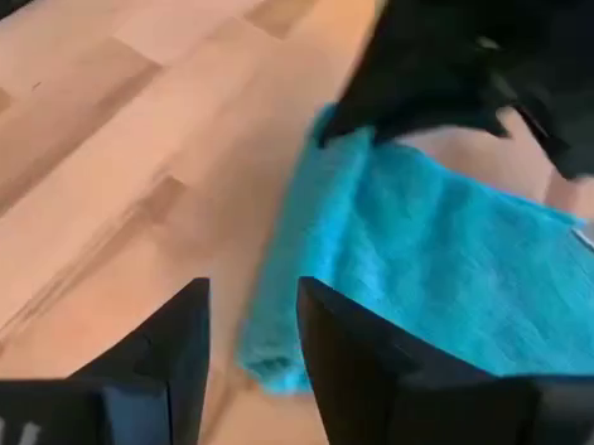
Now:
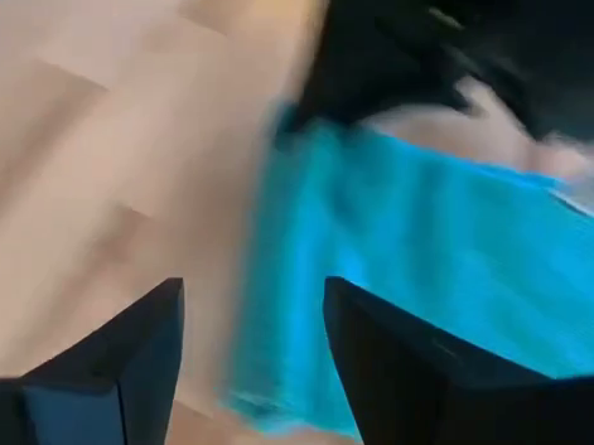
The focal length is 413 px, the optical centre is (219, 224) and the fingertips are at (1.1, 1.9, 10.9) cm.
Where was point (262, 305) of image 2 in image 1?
[283, 283]
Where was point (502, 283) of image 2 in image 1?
[510, 302]
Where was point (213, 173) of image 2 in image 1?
[253, 160]
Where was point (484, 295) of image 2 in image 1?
[491, 311]
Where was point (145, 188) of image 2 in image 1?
[190, 161]
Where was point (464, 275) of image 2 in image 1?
[476, 290]
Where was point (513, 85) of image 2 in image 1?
[545, 117]
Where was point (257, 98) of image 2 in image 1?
[306, 96]
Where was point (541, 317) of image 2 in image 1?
[542, 338]
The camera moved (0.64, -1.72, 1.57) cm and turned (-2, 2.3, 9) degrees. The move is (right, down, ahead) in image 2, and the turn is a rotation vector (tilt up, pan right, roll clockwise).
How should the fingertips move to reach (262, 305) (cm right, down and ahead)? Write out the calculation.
Match in image 1: (283, 283)
Lens distortion: small
With the camera's turn undone = (283, 283) rotated by (2, -2.3, -9) degrees = (273, 259)
Shift in y = 259 - 305 = -46 px
Pixels from centre = 259 - 224 = 35 px
Depth = (focal length * move down - pixels from centre * move ahead) / shift = (413 * (-1.72) - 35 * 1.57) / (-46) = (-710.36 - 54.95) / (-46) = -765.31 / (-46) = 16.6 cm
Right of the camera = (x - centre x) * depth / focal length = (262 - 219) * 16.6 / 413 = 1.7 cm
Down from the camera = (y - centre y) * depth / focal length = (305 - 224) * 16.6 / 413 = 3.3 cm
From the fingertips = (right, down, depth) - fingertips = (1.7, 3.3, 16.6) - (1.1, 1.9, 10.9) = (0.6, 1.4, 5.7) cm
Between the fingers? no
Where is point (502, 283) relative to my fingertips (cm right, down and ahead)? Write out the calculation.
Match in image 1: (510, 302)
Lens distortion: small
With the camera's turn undone = (510, 302) rotated by (2, -2.3, -9) degrees = (492, 242)
Shift in y = 242 - 283 = -41 px
Pixels from centre = 242 - 224 = 18 px
Depth = (focal length * move down - pixels from centre * move ahead) / shift = (413 * (-1.72) - 18 * 1.57) / (-41) = (-710.36 - 28.26) / (-41) = -738.62 / (-41) = 18.0 cm
Right of the camera ≈ 12.5 cm
Down from the camera ≈ 2.6 cm
From the fingertips = (right, down, depth) - fingertips = (12.5, 2.6, 18.0) - (1.1, 1.9, 10.9) = (11.4, 0.7, 7.1) cm
Between the fingers? no
